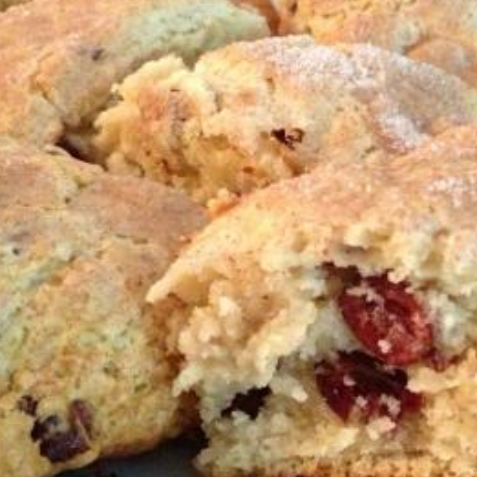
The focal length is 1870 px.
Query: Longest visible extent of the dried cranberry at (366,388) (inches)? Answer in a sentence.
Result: It measures roughly 0.7 inches.
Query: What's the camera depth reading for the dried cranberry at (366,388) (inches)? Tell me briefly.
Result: Roughly 11.3 inches from the viewpoint.
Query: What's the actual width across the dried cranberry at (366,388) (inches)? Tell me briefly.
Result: The dried cranberry at (366,388): about 0.4 inches.
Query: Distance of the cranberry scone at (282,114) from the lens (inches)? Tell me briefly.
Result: Roughly 12.9 inches.
